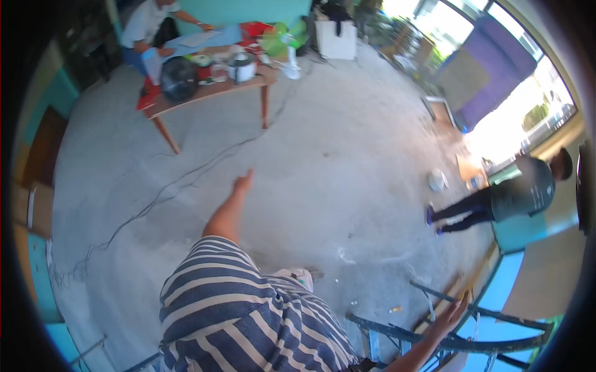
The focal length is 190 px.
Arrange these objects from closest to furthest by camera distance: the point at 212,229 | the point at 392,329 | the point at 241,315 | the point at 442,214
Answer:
1. the point at 241,315
2. the point at 212,229
3. the point at 392,329
4. the point at 442,214

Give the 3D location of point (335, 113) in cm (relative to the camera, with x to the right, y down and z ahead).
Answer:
(34.7, -78.2, 187.4)

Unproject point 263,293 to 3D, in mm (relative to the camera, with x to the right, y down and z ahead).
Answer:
(-42, 114, 180)

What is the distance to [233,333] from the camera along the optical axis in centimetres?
11.8

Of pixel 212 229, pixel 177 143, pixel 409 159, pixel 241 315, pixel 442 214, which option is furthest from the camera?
pixel 409 159

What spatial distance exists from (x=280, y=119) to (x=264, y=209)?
32.52 inches

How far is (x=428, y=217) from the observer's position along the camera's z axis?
1.57 meters

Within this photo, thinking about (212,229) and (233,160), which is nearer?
(212,229)

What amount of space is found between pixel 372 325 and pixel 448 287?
3.617 feet

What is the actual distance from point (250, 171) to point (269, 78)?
67.7 cm

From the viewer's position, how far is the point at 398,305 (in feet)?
4.22

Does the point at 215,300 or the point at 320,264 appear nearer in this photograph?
the point at 215,300

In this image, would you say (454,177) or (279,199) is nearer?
(279,199)

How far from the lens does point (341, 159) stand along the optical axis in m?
1.67

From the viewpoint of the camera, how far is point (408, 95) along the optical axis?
2248 millimetres

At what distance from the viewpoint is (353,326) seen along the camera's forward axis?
1.14 m

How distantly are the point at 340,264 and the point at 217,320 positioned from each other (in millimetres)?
1372

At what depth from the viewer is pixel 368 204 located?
1.53 metres

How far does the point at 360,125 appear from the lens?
1.87 m

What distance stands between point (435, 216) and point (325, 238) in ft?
3.80

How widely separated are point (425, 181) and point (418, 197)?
227 millimetres

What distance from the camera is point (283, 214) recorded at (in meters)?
1.39

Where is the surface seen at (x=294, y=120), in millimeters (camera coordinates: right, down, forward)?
(-65, -612, 1672)
